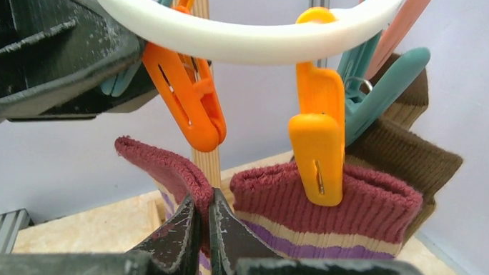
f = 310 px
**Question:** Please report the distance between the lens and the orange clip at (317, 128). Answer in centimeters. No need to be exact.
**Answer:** 9 cm.

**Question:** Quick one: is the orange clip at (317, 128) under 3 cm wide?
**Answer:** Yes.

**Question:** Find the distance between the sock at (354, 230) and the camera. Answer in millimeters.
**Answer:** 119 mm.

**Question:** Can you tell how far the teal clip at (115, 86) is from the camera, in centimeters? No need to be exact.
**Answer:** 13 cm.

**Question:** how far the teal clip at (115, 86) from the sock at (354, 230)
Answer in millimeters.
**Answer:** 111 mm.

